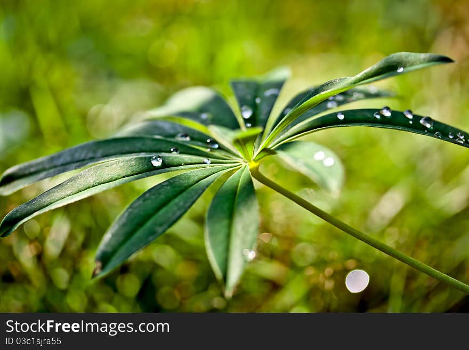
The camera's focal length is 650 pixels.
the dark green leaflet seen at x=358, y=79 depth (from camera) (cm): 18.3
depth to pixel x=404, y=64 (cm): 18.5
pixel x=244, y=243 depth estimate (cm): 16.1
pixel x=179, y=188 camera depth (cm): 18.4
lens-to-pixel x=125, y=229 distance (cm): 16.6
